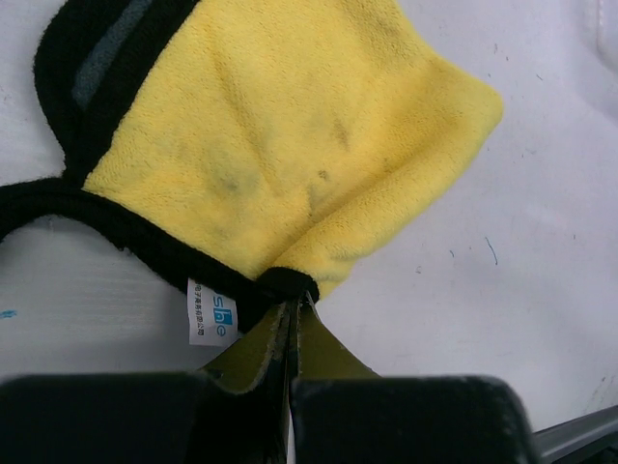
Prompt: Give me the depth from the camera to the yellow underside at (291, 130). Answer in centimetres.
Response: 14.6

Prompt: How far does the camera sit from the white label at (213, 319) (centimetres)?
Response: 13.1

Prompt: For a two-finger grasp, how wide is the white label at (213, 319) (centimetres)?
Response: 1.6

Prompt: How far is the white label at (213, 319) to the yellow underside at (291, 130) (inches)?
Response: 3.0

